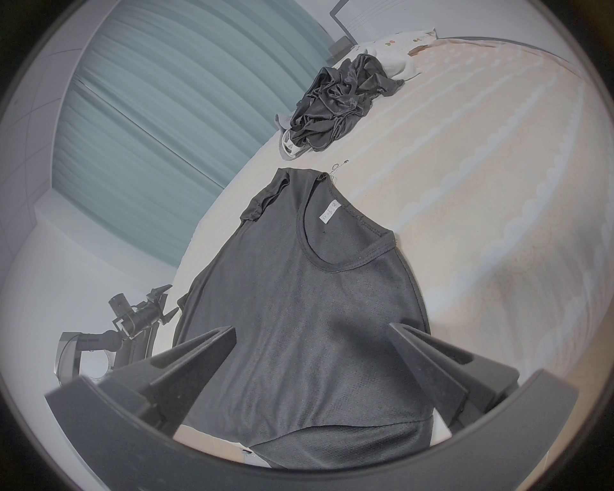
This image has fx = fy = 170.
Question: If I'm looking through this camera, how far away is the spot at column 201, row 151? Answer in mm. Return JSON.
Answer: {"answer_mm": 1261}

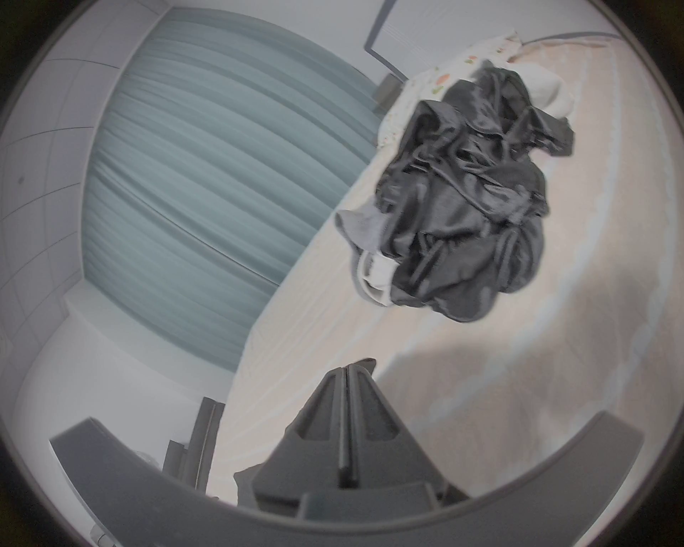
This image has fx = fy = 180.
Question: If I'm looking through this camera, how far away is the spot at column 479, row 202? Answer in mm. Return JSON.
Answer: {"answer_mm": 138}

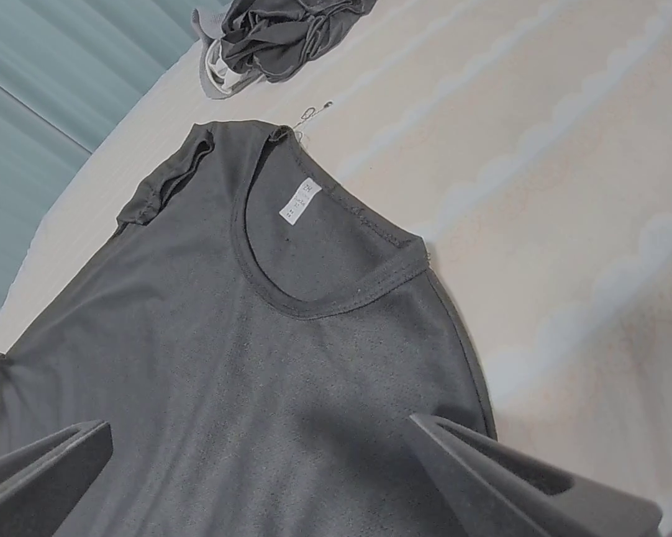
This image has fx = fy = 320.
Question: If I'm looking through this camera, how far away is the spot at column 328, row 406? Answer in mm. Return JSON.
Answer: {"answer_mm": 137}

